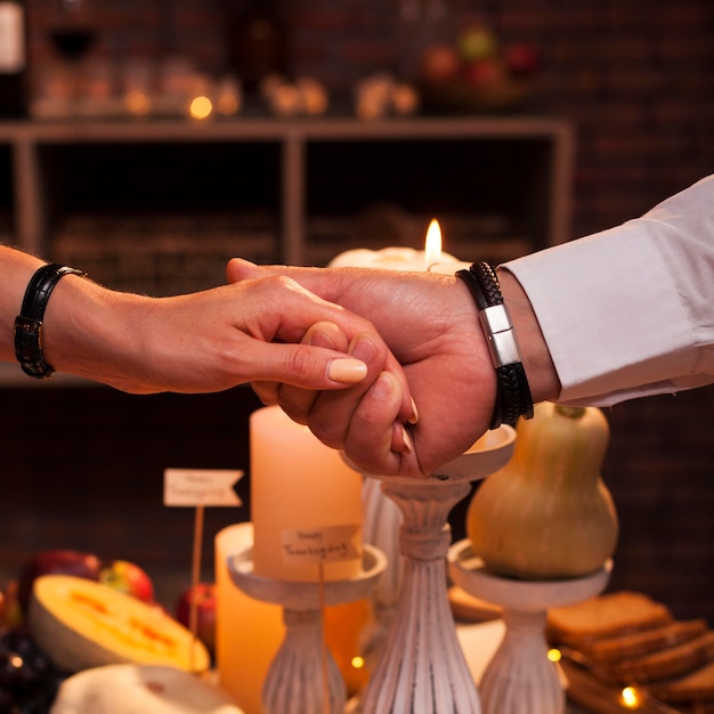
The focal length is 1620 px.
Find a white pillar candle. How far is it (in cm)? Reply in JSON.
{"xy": [302, 502], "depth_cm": 90.2}
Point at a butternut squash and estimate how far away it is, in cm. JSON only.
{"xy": [549, 499], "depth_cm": 93.0}
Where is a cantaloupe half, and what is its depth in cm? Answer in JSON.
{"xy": [106, 627], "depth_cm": 101.6}
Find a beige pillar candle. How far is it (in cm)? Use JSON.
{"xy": [242, 626], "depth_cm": 98.6}
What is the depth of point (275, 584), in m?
0.905
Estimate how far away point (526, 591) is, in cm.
91.9
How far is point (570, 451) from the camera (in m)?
0.938
